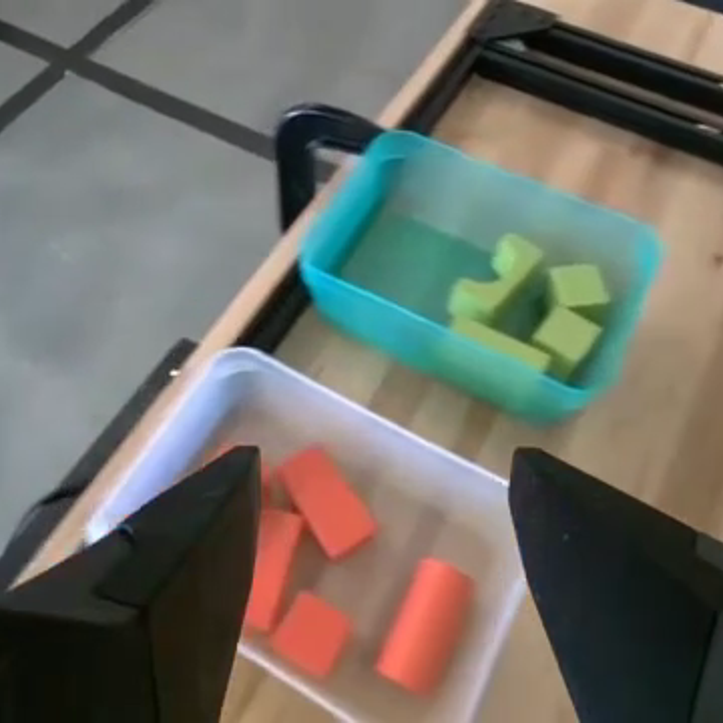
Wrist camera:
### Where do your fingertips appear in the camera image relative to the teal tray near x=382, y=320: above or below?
below

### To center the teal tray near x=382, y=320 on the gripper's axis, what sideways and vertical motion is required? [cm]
right 1.4 and down 4.7

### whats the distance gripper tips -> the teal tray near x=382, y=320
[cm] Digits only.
26.9

